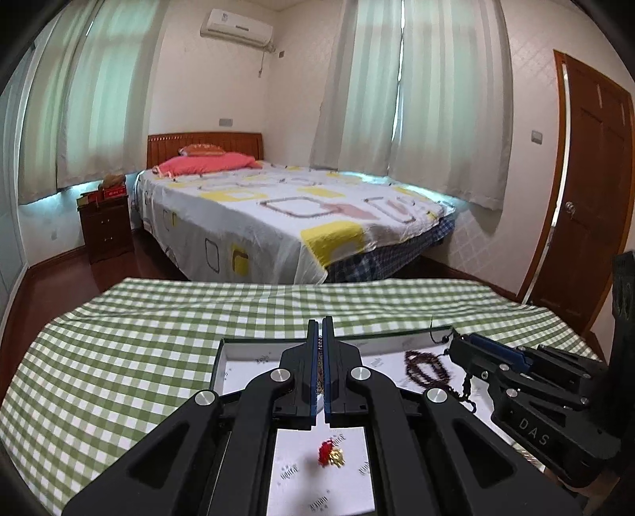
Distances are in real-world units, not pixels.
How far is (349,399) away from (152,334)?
34.2 cm

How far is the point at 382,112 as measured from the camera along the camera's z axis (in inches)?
60.71

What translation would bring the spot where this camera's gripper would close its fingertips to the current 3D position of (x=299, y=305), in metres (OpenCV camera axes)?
(-0.038, 0.034, 0.288)

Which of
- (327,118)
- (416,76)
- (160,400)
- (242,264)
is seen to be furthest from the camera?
(327,118)

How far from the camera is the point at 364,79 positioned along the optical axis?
1518 millimetres

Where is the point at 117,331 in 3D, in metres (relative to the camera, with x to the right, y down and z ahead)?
(-0.319, 0.103, 0.271)

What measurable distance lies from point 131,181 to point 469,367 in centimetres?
237.9

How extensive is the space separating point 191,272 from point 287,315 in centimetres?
76.8

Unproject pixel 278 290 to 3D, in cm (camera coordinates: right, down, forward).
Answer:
(-8.4, 4.8, 46.7)

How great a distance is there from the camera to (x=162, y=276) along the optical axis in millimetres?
1303

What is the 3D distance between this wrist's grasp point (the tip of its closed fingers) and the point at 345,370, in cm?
4.7

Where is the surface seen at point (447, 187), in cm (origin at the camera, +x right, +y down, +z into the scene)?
(85.4, -52.9, 142.4)

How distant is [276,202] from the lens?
0.777 m

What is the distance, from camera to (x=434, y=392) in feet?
0.215

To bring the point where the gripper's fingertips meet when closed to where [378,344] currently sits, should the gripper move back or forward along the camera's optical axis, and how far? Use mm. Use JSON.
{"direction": "forward", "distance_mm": 178}

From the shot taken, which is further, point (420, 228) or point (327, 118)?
point (327, 118)

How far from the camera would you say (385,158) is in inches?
67.50

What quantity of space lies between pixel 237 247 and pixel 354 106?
1.663 m

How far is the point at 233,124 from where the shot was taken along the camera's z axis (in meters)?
2.239

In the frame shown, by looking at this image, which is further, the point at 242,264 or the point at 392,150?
the point at 392,150

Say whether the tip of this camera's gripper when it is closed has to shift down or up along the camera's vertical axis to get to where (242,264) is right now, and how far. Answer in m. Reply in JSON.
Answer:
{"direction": "up", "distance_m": 0.037}

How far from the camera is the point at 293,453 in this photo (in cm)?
18.0

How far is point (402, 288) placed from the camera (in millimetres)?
509

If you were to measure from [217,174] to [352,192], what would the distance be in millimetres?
1026

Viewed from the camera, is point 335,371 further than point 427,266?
No

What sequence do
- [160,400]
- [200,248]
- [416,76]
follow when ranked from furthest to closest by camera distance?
[416,76], [200,248], [160,400]

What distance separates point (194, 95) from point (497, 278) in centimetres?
313.5
